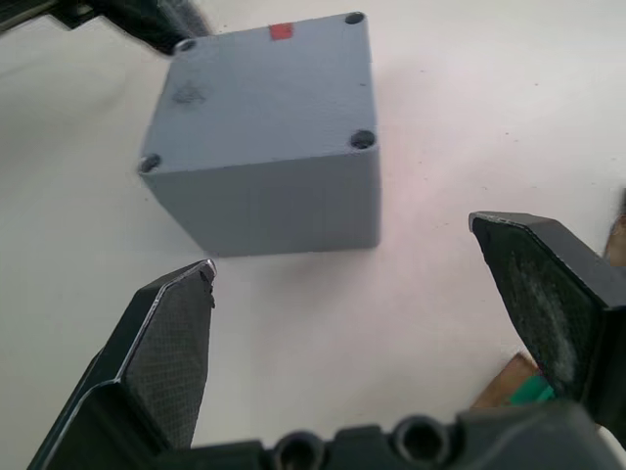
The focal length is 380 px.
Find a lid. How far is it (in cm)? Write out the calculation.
Position in the image: (269, 93)
Endpoints: (159, 105), (371, 81)
Size in the image = √((371 − 159)² + (105 − 81)²) = 213 px
Real size ≈ 7.2 cm
Depth = focal length × real size / size in the image = 380 × 7.2 / 213 = 12.8 cm
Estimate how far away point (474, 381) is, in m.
0.13
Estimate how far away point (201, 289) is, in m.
0.10
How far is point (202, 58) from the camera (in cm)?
14.2
